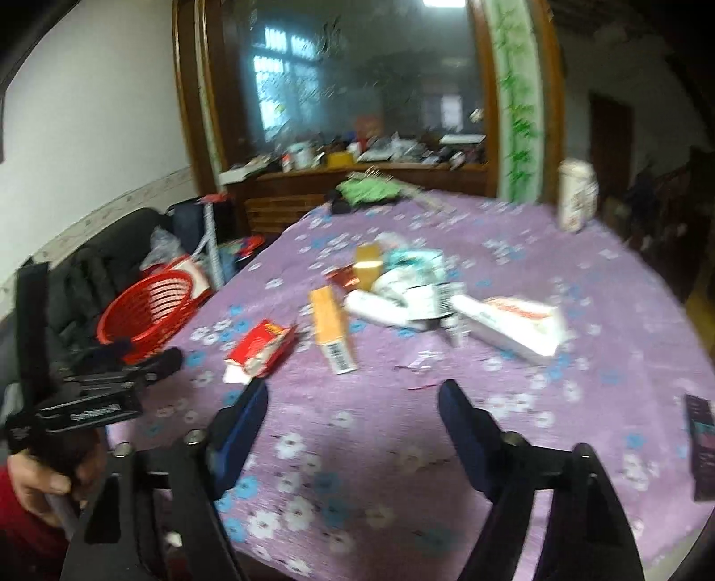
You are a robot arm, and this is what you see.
The difference in camera distance, pixel (203, 249) minus pixel (153, 301), is 58 cm.
From where the picture was taken, pixel (546, 496) is about 13 cm away.
The distance of pixel (333, 108) from the red packet at (262, 349) is about 112 cm.
